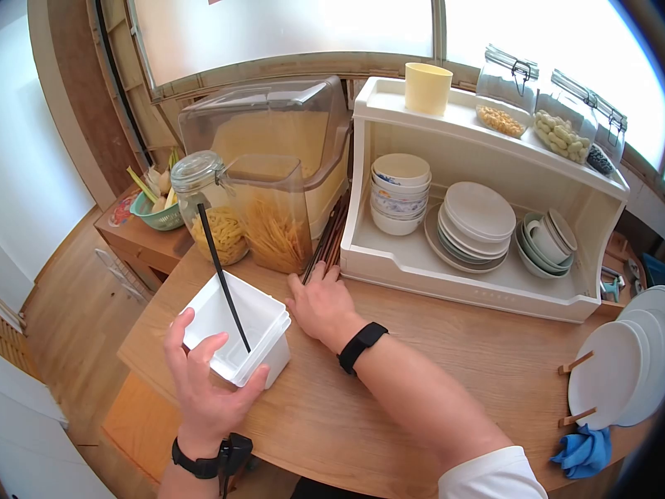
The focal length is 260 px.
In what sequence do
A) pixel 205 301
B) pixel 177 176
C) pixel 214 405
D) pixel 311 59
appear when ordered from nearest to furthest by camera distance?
pixel 214 405
pixel 205 301
pixel 177 176
pixel 311 59

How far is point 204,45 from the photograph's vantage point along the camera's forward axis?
0.780 m

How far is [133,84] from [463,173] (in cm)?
140.5

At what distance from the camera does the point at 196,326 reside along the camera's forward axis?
9.93 inches

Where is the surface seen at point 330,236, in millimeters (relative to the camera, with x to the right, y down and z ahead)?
(-5, -27, 516)

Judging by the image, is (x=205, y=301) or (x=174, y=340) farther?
(x=205, y=301)

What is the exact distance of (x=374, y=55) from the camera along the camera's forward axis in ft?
1.377

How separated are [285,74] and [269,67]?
0.049m

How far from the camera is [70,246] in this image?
1.348 metres

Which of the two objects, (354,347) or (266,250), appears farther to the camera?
(266,250)

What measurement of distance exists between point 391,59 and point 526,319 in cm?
56.8

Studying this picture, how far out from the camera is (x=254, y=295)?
26.9 centimetres

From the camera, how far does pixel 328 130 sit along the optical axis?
432mm

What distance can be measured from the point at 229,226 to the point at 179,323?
256mm

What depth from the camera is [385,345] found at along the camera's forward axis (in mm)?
265

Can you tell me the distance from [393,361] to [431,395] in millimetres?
58

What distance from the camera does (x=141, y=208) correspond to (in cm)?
70.1

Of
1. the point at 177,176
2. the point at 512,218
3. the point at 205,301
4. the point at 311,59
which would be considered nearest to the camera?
the point at 205,301

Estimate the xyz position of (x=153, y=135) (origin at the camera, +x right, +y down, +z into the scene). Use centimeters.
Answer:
(-89.1, -58.7, 97.3)

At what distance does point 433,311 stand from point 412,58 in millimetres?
495

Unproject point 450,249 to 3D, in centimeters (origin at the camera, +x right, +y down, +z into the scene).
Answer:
(21.8, 0.1, 43.7)

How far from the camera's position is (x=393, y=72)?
1.415 feet

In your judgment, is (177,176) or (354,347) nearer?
(354,347)
